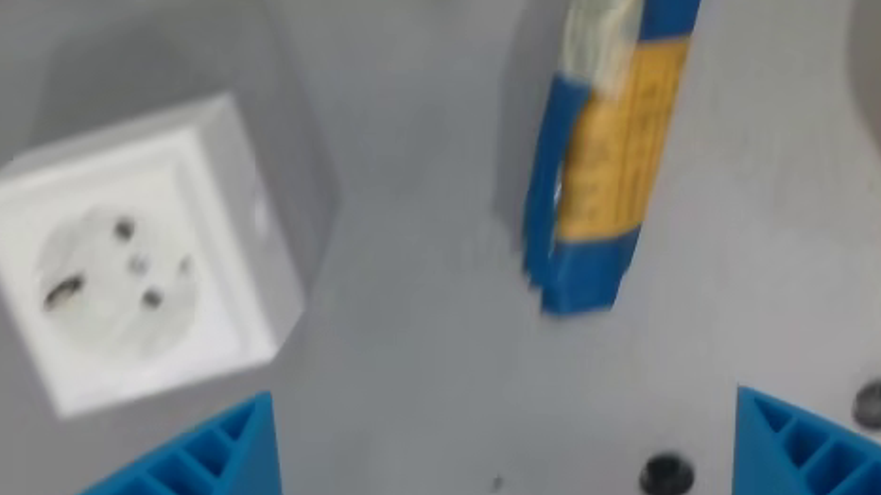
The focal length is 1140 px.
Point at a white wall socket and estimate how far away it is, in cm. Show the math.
Location: (133, 242)
Edge pixels: (10, 308), (272, 209)
Span in pixels = √((272 − 10)² + (308 − 209)²) = 280 px
Real span ≈ 7.4 cm
Distance = focal length × real span ÷ span in pixels = 1140 × 7.4 ÷ 280 = 30.1 cm
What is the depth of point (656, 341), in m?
0.35
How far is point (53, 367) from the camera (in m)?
0.30
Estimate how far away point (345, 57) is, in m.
0.32
